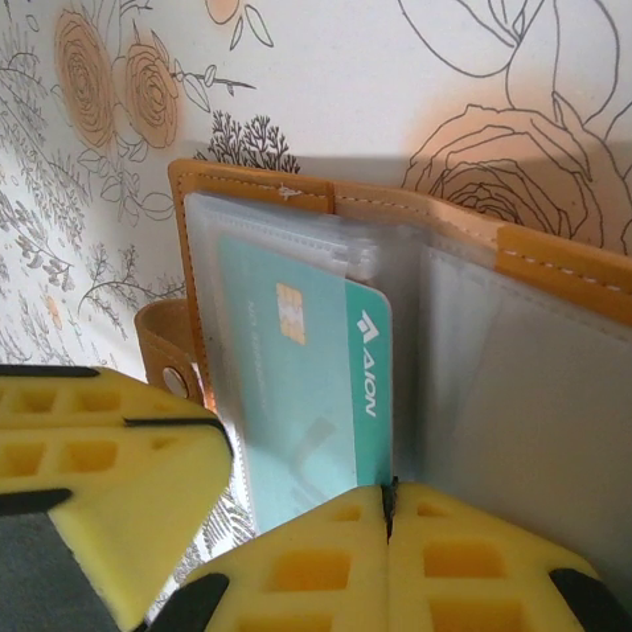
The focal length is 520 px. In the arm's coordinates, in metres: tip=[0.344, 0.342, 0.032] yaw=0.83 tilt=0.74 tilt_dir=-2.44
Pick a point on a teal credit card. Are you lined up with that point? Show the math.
Teal credit card: pixel (311, 331)
Spot straight below the gripper: (445, 464)
Error right in the picture ≈ -0.014 m
Error up in the picture ≈ 0.032 m
Picture right, in the arm's axes = (cos(yaw), sin(yaw)) = (cos(0.83), sin(0.83)) = (0.675, 0.738)
Picture up, in the arm's axes = (-sin(yaw), cos(yaw)) = (-0.738, 0.675)
Move = error right · picture right + error up · picture up = -0.014 · (0.675, 0.738) + 0.032 · (-0.738, 0.675) = (-0.033, 0.011) m
Target = tip + move = (0.344, 0.342) + (-0.033, 0.011) = (0.311, 0.353) m
Length of the move = √((-0.033)² + 0.011²) = 0.035 m
Lined up (within 0.02 m)? 0.035 ≥ 0.02, so no
